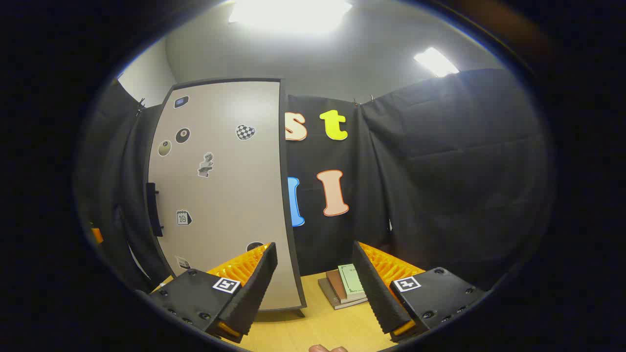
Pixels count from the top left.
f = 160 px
What's the camera's distance to the cabinet door near (220,195)?
A: 0.159 m
B: 0.620 m
C: 0.314 m

C

Relative to the camera, is the surface at (348,296) farther off than the surface at (193,208)?
A: No
B: Yes

B

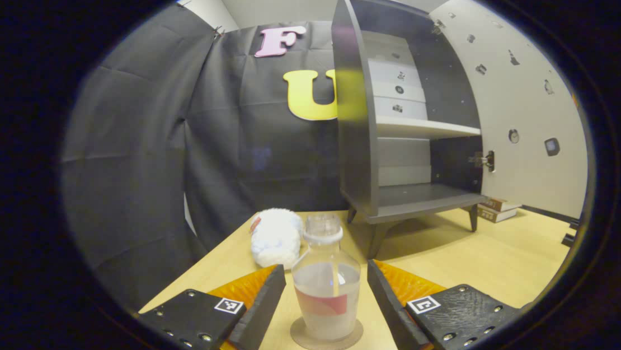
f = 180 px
What's the camera's distance to the dark cabinet near (382,117)?
A: 1.418 m
B: 0.674 m
C: 0.152 m
D: 0.320 m

D

Relative to the camera, is the fluffy white-and-blue cloth ball near (275,237) farther off than the surface at (217,121)?
A: Yes
B: No

B

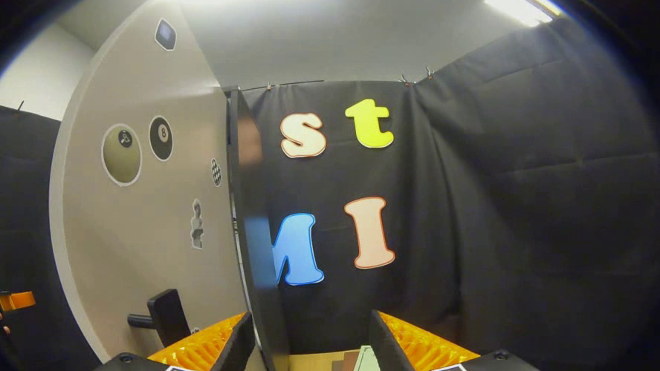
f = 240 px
What's the camera's distance to the surface at (276,123)?
A: 1.014 m
B: 0.519 m

A

Relative to the camera, is the surface at (240,71) farther off than the surface at (214,139)?
A: Yes
B: No

A

